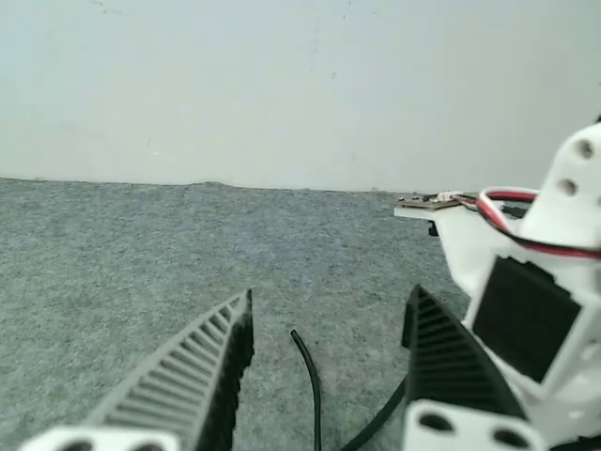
Q: I want to know how far pixel (267, 73) is from the camera. No need to be exact.
A: 41 cm from the camera.
Q: I want to know how far pixel (291, 409) is from the camera. No need to be exact.
A: 25 cm from the camera.
Q: I want to know how far pixel (290, 269) is from the camera. No need to be exact.
A: 36 cm from the camera.
Q: I want to know how far pixel (298, 44) is from the camera. No need to be exact.
A: 40 cm from the camera.
Q: I want to know how far pixel (529, 107) is from the camera. No need to be exact.
A: 43 cm from the camera.
Q: I want to know how far pixel (463, 36) is from the camera. No need to be exact.
A: 39 cm from the camera.
